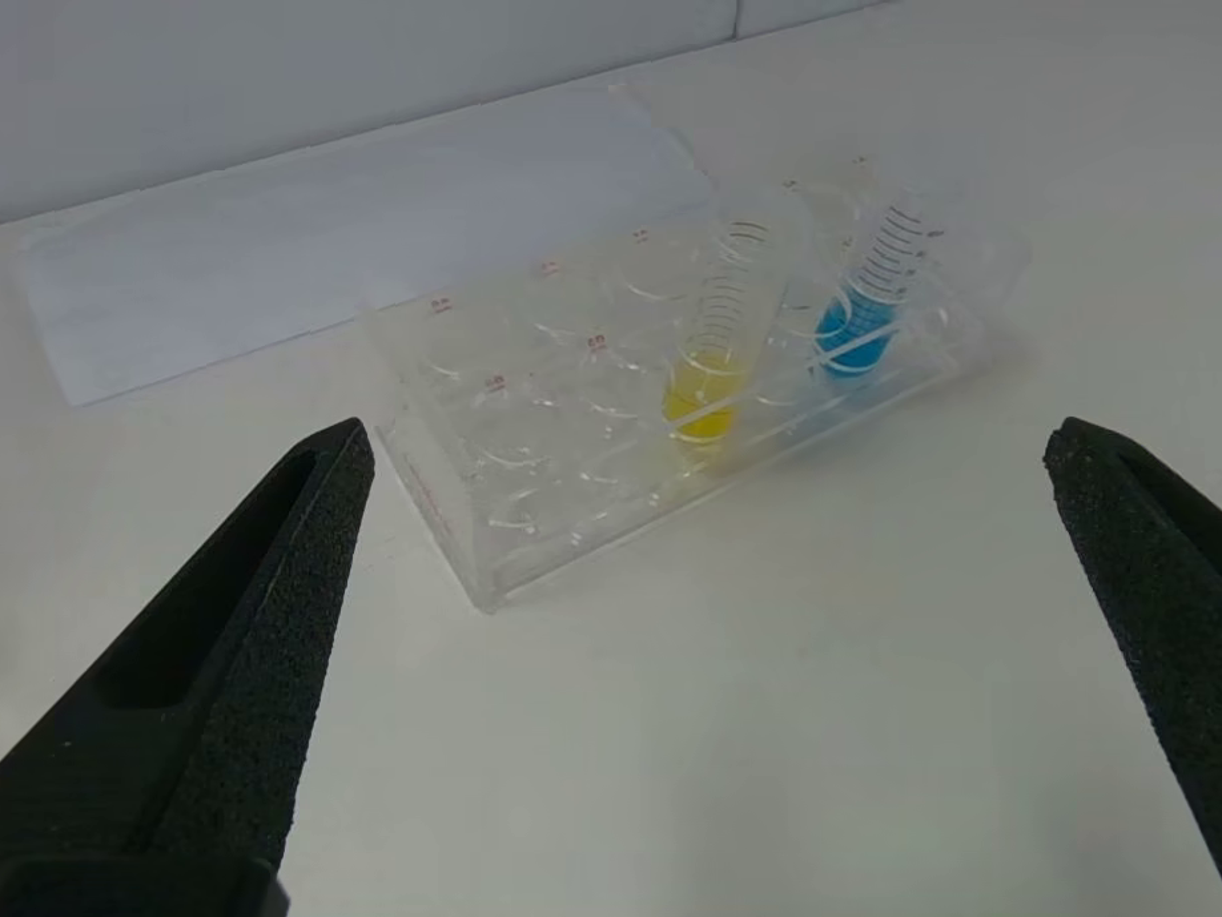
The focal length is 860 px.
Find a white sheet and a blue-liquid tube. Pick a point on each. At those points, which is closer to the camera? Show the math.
White sheet: pixel (240, 257), depth: about 36.6 cm
Blue-liquid tube: pixel (891, 244), depth: about 28.5 cm
Comparison: 28.5 < 36.6
Closer: blue-liquid tube
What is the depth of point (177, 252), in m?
0.362
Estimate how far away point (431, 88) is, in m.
0.433
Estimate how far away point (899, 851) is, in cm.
27.3
